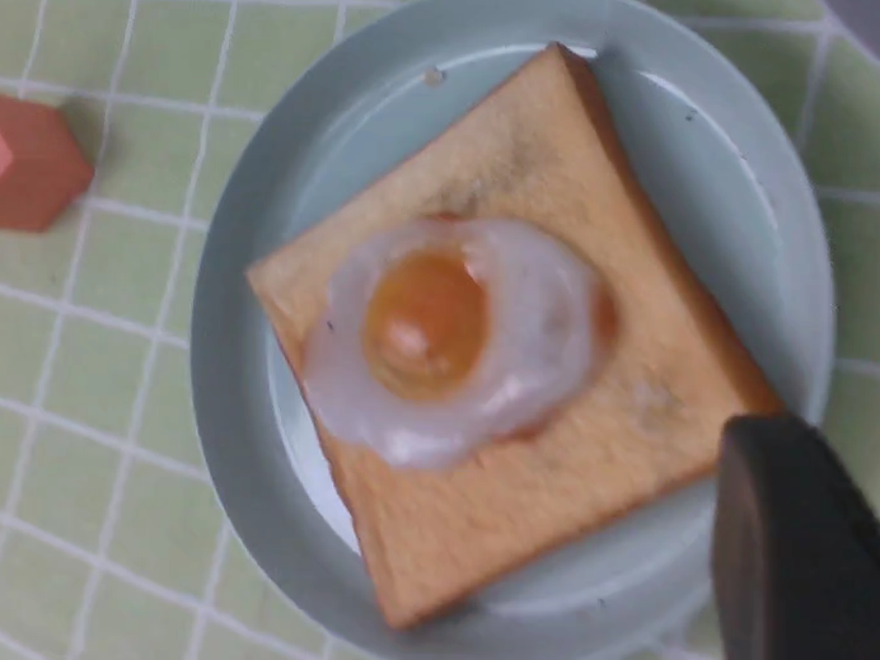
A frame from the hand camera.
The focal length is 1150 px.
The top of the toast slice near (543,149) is 2.1 cm above the work surface.
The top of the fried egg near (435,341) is 2.4 cm above the work surface.
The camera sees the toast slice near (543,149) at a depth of 28.7 cm.
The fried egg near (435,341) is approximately 6.0 cm in width.
